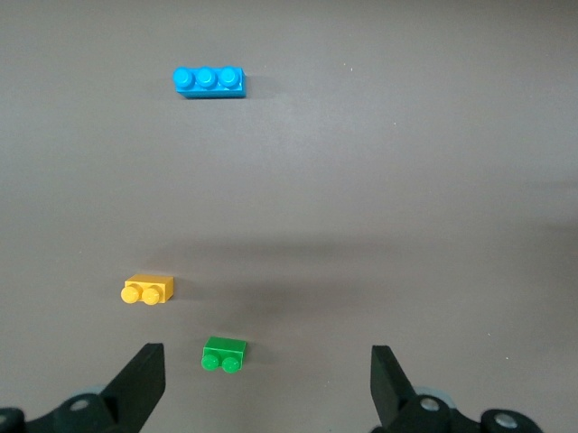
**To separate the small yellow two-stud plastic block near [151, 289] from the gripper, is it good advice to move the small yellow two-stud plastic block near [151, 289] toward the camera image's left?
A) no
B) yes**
B

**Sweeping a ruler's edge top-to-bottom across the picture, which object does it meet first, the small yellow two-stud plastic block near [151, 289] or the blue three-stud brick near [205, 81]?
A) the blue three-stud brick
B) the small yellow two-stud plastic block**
A

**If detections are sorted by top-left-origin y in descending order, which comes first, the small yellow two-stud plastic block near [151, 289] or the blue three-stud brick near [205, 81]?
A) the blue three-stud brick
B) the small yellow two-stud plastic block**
B

